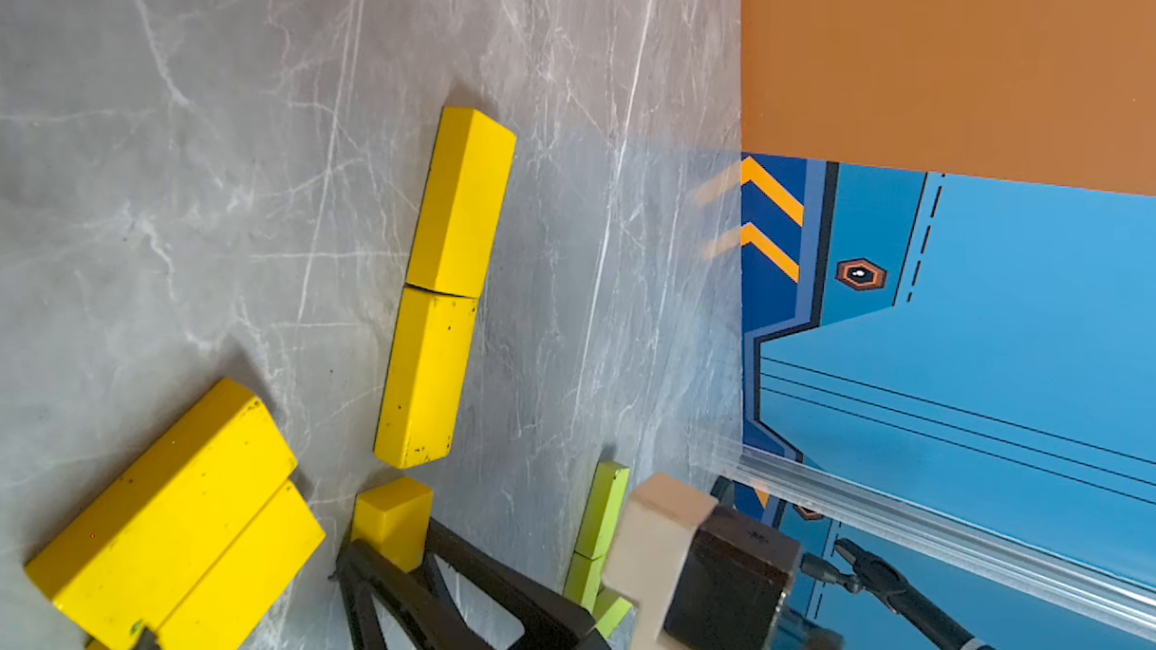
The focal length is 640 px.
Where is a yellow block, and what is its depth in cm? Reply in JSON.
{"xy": [472, 160], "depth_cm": 22.2}
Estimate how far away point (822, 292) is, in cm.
67.4
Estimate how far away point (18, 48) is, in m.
0.120
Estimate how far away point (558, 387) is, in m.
0.357
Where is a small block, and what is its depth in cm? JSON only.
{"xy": [389, 508], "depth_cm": 23.0}
